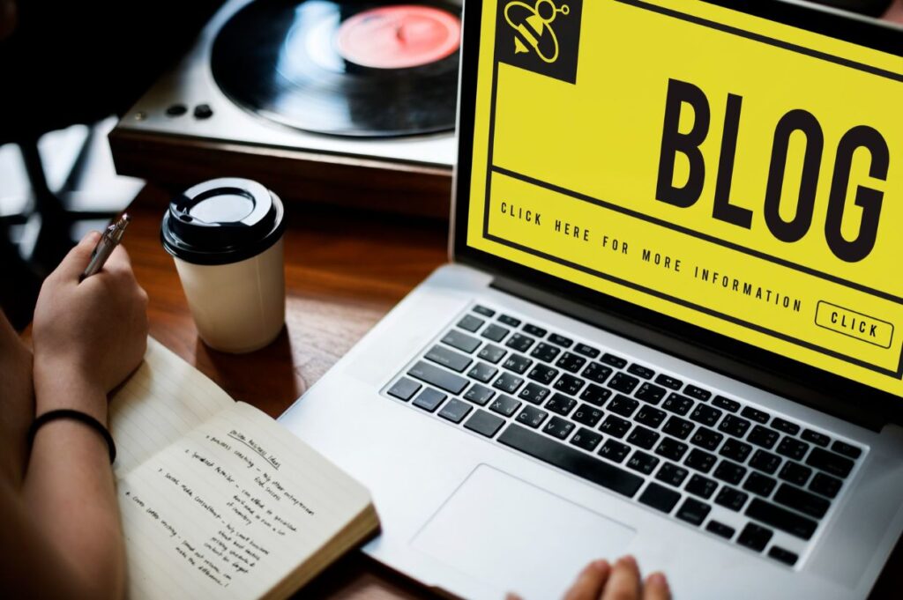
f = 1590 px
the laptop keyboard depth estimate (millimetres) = 955
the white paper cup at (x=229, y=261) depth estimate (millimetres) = 986
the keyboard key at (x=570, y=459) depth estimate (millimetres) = 945
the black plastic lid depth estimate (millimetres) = 989
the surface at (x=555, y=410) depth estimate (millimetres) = 972
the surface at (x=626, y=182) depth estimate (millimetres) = 981
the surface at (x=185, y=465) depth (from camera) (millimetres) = 937
